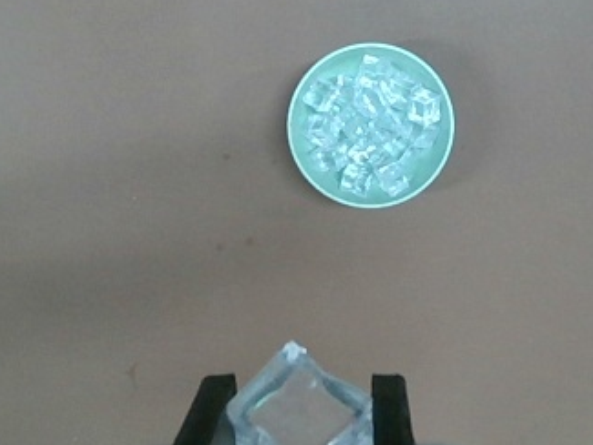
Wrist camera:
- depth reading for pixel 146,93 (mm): 619
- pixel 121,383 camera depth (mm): 699
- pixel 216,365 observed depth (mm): 686
